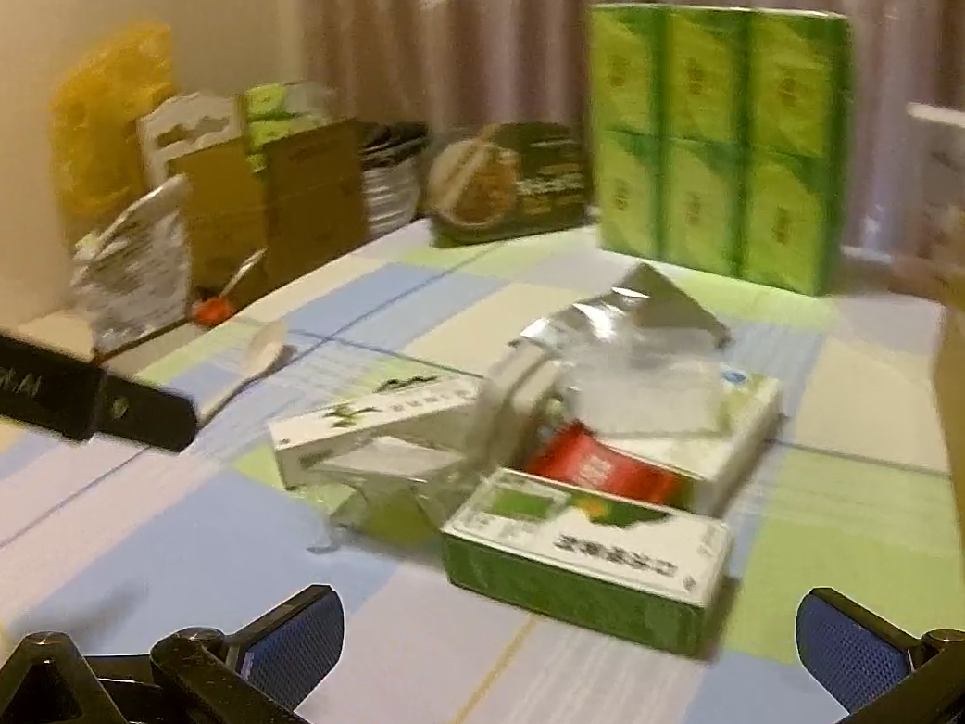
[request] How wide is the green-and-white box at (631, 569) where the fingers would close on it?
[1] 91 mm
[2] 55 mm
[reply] [2]
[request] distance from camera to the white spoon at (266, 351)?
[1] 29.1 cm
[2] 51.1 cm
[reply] [2]
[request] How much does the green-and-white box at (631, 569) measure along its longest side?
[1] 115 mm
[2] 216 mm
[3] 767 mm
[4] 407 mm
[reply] [1]
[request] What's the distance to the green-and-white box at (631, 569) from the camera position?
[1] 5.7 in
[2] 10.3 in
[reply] [2]
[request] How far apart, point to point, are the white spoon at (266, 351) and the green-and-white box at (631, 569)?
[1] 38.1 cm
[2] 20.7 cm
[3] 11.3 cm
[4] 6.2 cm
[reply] [1]
